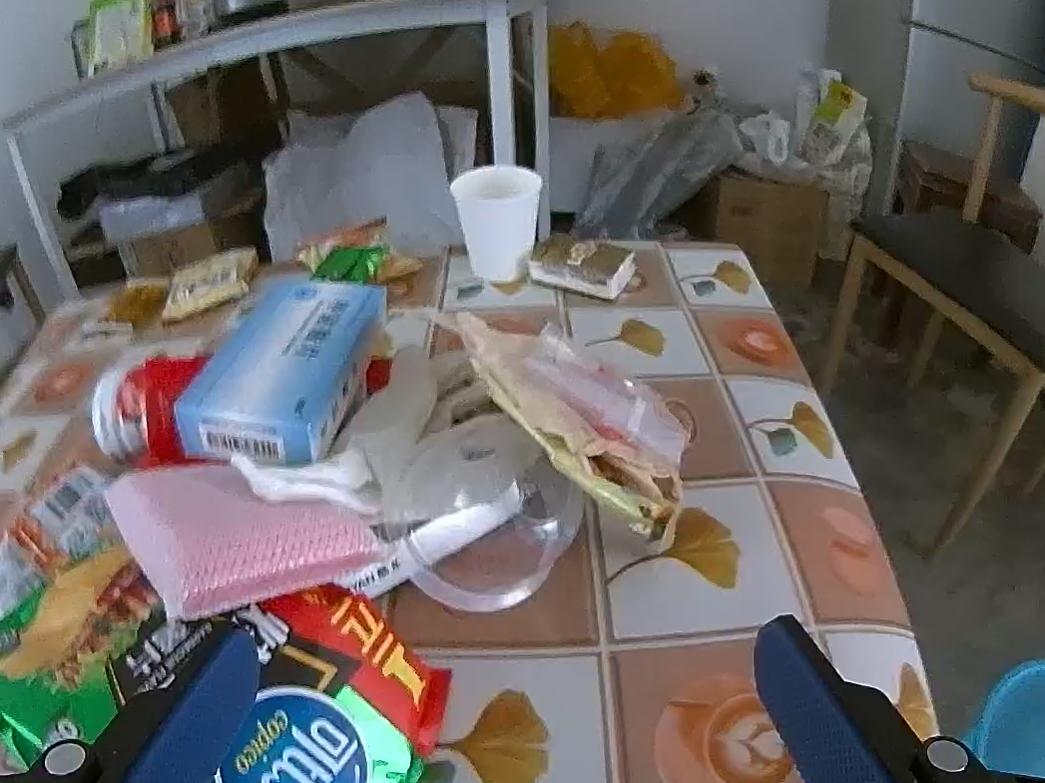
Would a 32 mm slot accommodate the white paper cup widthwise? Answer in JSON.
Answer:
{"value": false}
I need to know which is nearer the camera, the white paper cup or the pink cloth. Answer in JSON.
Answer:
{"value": "pink cloth"}
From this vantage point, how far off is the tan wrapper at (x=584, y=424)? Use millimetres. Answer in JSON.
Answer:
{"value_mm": 232}
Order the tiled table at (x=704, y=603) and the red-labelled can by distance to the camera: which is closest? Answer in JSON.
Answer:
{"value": "tiled table"}
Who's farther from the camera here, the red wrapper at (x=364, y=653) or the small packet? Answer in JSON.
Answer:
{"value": "small packet"}
